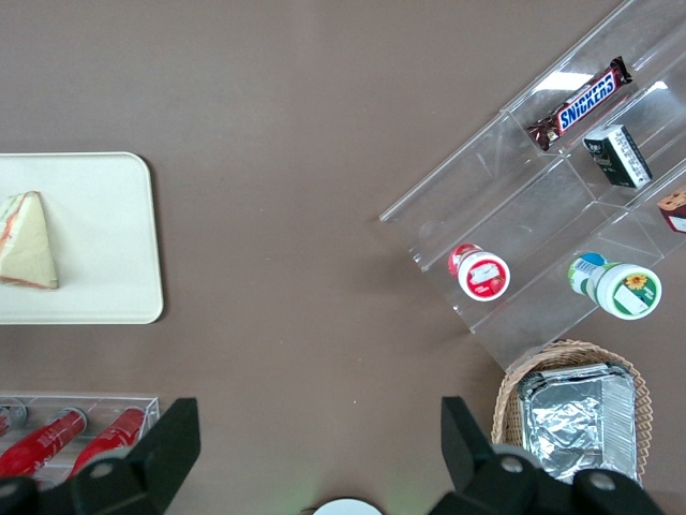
Prompt: Give me the range from the camera to the surface at (427, 227). Measure in mm. Digits only.
Response: 612

Prompt: How far away from the viewer does the surface at (228, 410) sit (mm)? Digits only.
Response: 688

Prompt: Check whether the distance from the camera to the surface at (79, 221) is below 1000 millimeters. Reply YES or NO.
Response: YES

Prompt: What distance separates the surface at (422, 84) from the camera (mm)? Digits only.
Response: 572

